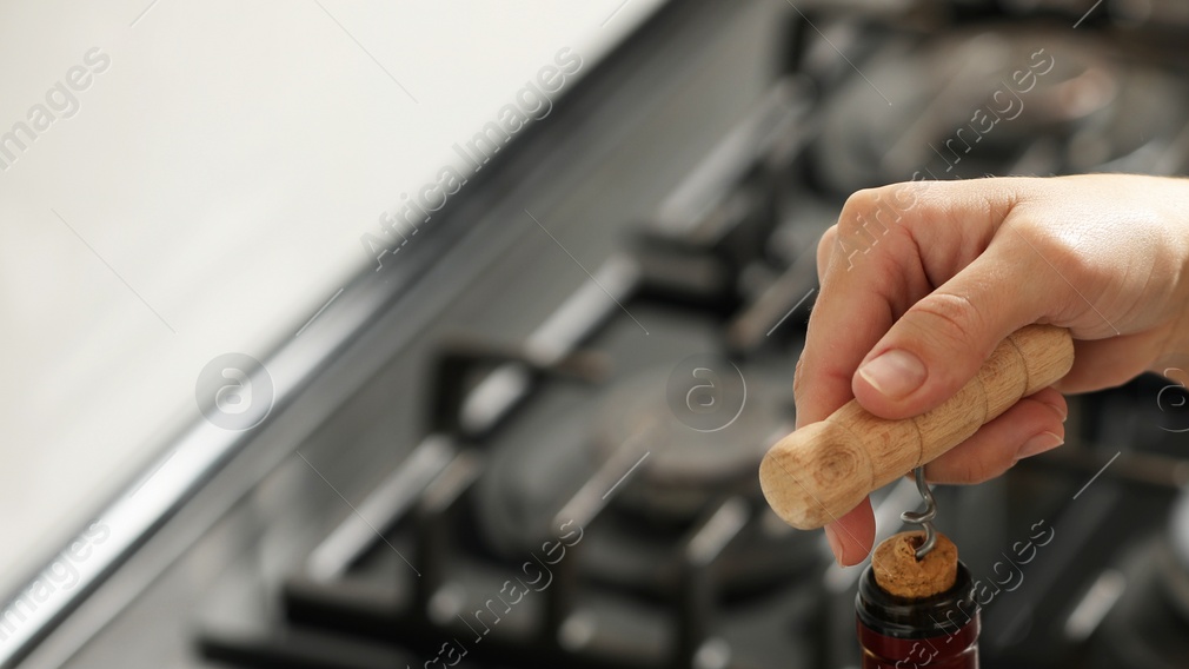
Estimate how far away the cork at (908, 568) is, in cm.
93.2
